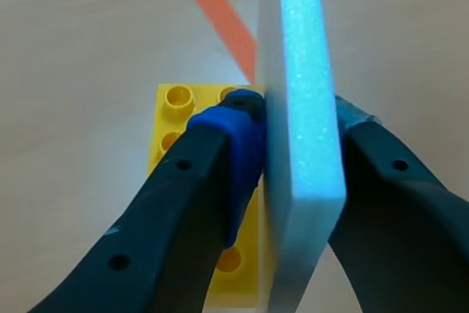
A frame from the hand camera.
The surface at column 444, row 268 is 17 cm above the table.
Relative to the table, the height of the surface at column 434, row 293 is 16 cm.
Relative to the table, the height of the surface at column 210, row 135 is 15 cm.
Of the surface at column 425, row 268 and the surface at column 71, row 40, the surface at column 71, row 40 is lower.
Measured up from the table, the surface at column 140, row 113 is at 0 cm.
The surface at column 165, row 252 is 16 cm above the table.
